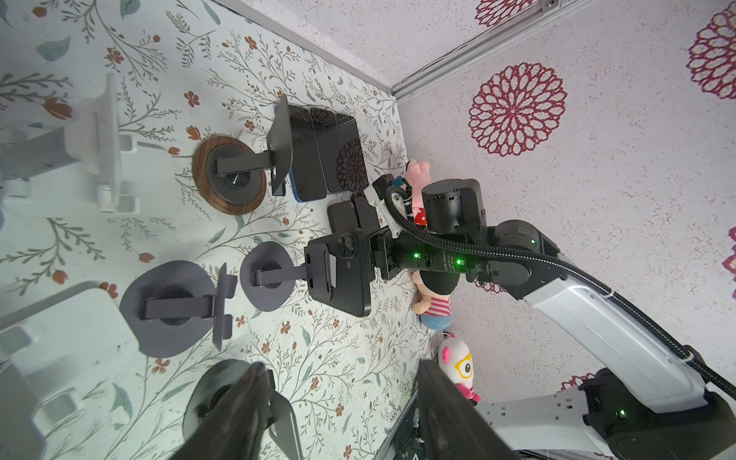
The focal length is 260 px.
**In the camera image, does the phone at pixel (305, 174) fail to be on the gripper's left?
(1) no (2) yes**
(1) no

**Which way, left or right, should a helper shove the phone, as seen by the camera, so the gap between it and the gripper shrinks?
(1) left (2) right**
(2) right

